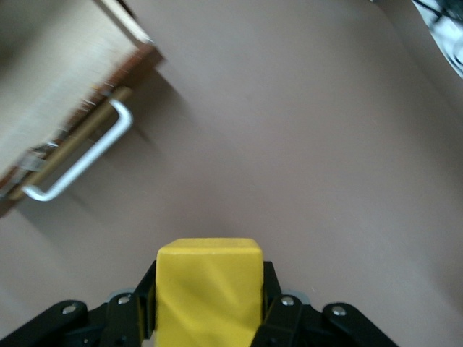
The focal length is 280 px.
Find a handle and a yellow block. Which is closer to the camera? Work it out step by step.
Handle: at (123, 124), depth ≈ 34.9 cm
Yellow block: at (210, 278), depth ≈ 13.0 cm
Comparison: 13.0 < 34.9
Closer: yellow block
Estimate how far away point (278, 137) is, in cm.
50.0
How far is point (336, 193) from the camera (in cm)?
51.4
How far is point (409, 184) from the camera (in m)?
0.514
